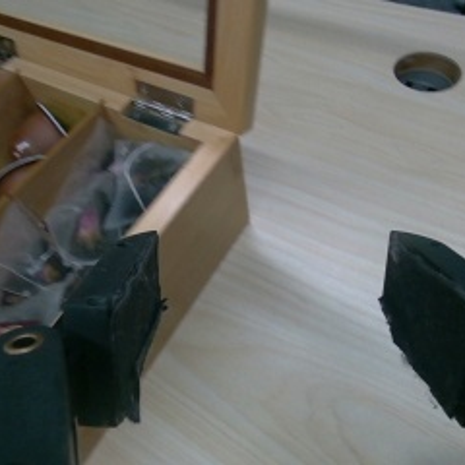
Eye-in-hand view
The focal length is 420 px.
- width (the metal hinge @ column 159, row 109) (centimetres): 2.0
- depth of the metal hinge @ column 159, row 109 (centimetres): 21.9
